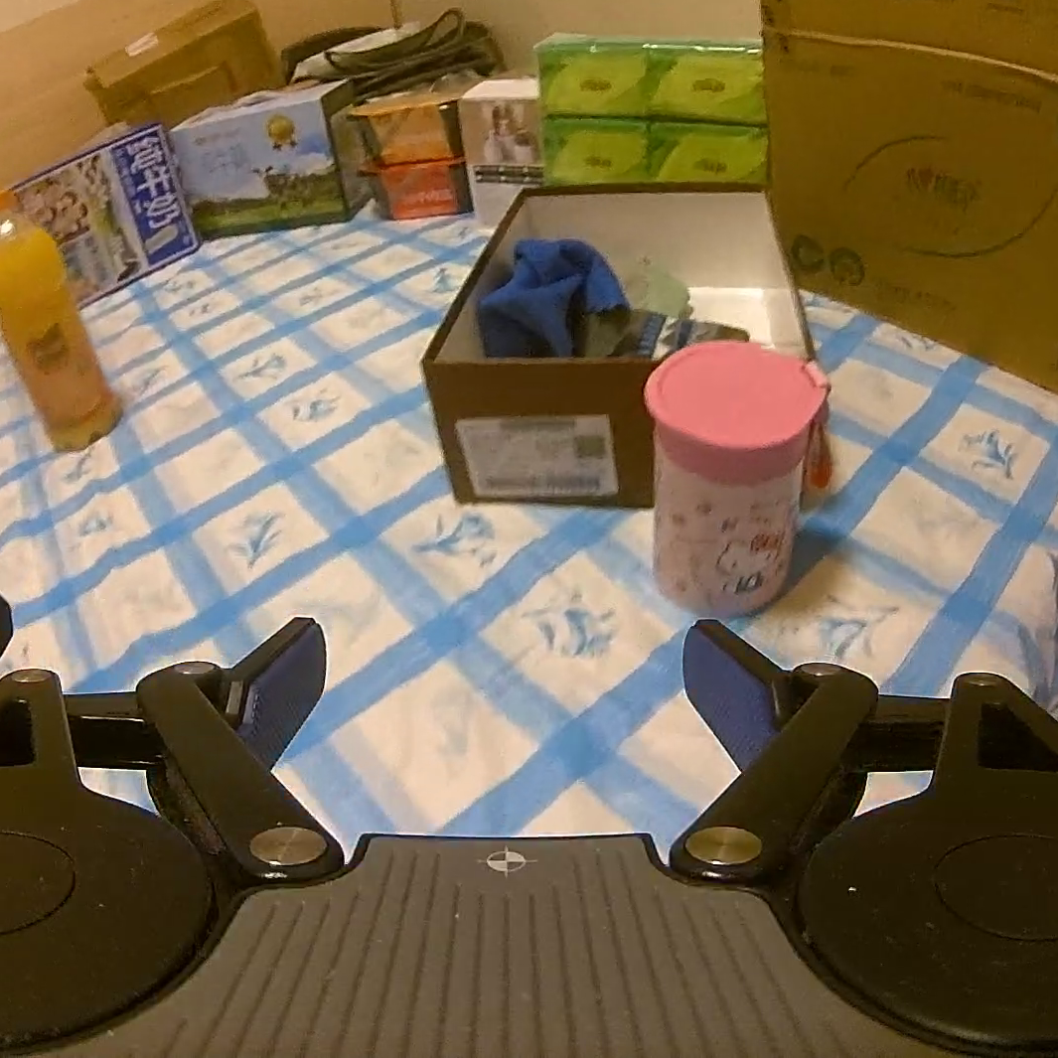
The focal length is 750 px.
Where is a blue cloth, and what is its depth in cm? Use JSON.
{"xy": [564, 279], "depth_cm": 56.8}
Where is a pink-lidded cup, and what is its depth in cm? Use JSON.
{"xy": [735, 409], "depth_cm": 36.0}
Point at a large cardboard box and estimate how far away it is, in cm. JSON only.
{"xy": [979, 109], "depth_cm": 45.7}
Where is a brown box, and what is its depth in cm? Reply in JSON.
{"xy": [211, 56], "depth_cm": 144.3}
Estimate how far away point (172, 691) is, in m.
0.086
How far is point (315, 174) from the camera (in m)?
1.029
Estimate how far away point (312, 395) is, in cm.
68.5
